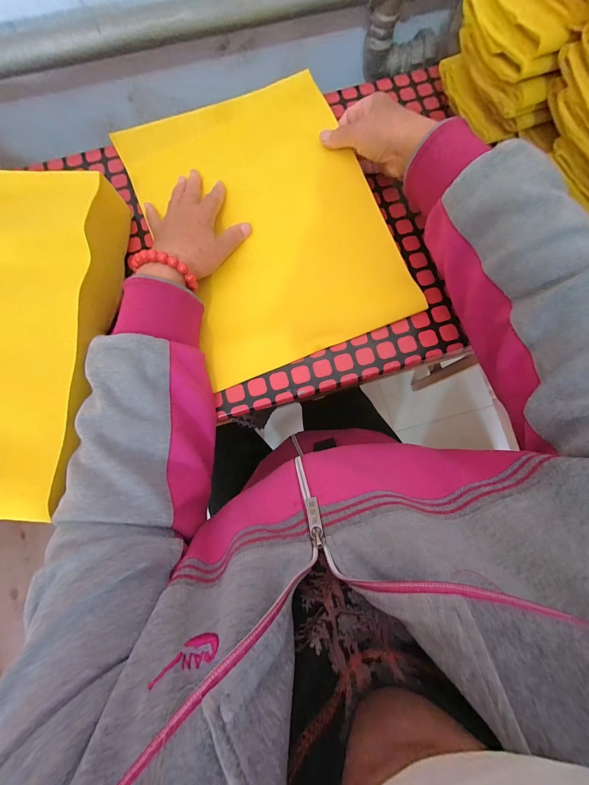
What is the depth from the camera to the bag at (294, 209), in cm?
34.9
